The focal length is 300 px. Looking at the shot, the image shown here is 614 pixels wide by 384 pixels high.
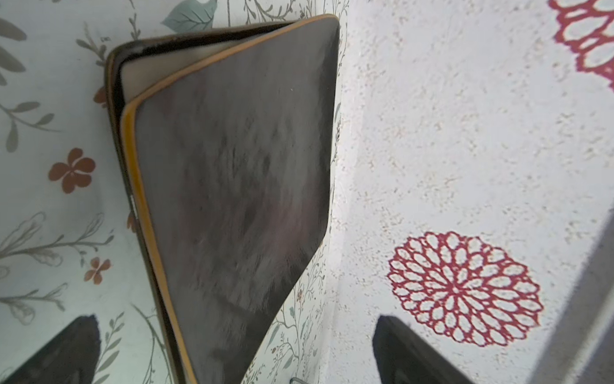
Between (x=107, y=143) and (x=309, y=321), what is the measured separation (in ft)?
1.352

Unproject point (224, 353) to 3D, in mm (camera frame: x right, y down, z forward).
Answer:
(-53, 93, 185)

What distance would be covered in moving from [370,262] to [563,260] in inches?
8.51

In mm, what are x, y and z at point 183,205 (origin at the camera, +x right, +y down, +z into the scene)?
(-54, 6, 120)

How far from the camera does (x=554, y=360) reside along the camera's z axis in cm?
47.4

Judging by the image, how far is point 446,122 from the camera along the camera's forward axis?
0.400 m

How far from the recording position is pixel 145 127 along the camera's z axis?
0.088 meters

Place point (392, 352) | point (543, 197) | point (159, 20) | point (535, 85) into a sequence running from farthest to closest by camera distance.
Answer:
point (543, 197)
point (535, 85)
point (159, 20)
point (392, 352)

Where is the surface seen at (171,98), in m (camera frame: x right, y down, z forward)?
(-0.049, -0.031, 0.097)

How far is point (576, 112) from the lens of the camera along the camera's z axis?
0.356 m

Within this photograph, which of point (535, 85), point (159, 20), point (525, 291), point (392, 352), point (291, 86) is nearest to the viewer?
point (392, 352)

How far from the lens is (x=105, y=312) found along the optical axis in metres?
0.129

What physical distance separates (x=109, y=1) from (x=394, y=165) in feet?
1.312

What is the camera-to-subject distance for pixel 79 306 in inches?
4.54

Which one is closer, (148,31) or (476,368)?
(148,31)

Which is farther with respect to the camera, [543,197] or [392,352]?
[543,197]

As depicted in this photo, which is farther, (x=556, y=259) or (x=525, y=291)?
(x=525, y=291)

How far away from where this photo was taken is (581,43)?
0.331 metres

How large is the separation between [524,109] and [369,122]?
154 mm

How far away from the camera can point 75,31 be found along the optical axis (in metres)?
0.087

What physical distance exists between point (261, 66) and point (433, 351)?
12.9 centimetres

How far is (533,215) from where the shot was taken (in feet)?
1.348

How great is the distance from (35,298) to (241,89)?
120mm
